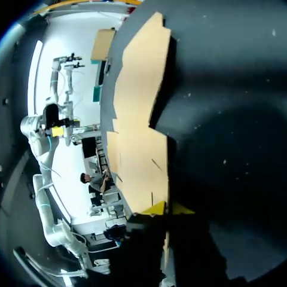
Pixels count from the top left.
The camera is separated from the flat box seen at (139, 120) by 177 mm.
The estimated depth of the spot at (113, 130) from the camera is 364 mm.
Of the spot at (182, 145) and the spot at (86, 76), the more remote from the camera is the spot at (86, 76).
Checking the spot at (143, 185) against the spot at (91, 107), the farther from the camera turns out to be the spot at (91, 107).
